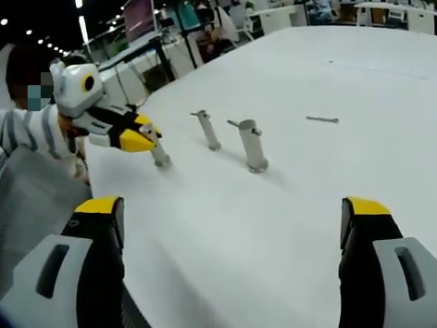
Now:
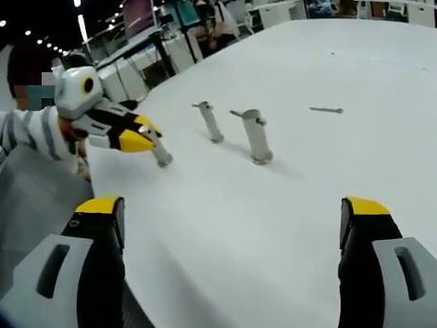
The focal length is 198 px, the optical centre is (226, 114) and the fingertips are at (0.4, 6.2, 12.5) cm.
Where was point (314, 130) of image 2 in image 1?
[309, 139]
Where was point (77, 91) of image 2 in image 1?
[77, 89]
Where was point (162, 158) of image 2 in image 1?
[160, 159]
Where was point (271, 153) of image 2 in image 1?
[267, 162]
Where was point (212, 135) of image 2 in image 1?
[209, 143]
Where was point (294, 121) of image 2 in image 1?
[291, 130]
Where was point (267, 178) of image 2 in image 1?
[263, 186]
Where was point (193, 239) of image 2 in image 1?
[191, 242]
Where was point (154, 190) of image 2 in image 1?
[153, 191]
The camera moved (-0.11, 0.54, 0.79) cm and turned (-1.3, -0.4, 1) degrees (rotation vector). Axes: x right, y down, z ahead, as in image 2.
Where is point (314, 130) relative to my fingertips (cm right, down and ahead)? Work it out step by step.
Match in image 1: (309, 139)
Lens distortion: small
Corrected for the turn = (309, 139) rotated by (1.3, 0.4, -1) degrees = (311, 133)
Parallax in x = 311 - 314 = -3 px, too small to triangulate
Depth by eye: about 24.2 cm
Right of the camera: about 11.5 cm
Down from the camera: about 2.1 cm
From the fingertips = (right, down, depth) - fingertips = (11.5, 2.1, 24.2) - (0.4, 6.2, 12.5) = (11.1, -4.1, 11.7) cm
Is that point where the fingertips would close? no
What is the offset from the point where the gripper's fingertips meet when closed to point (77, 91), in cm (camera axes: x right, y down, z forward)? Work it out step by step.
Match in image 1: (77, 89)
Lens distortion: too large to triangulate
Depth by eye: about 21.4 cm
Right of the camera: about -20.7 cm
Down from the camera: about -3.2 cm
From the fingertips = (right, down, depth) - fingertips = (-20.7, -3.2, 21.4) - (0.4, 6.2, 12.5) = (-21.1, -9.4, 8.9) cm
Is that point where the fingertips would close? no
